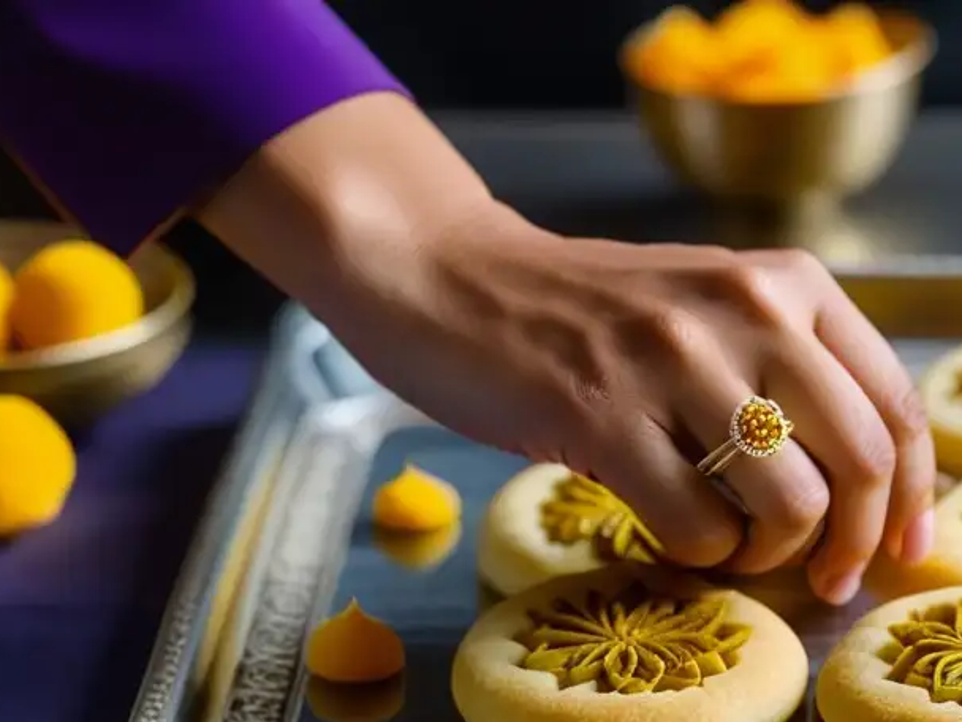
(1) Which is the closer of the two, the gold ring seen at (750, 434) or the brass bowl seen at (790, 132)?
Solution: gold ring
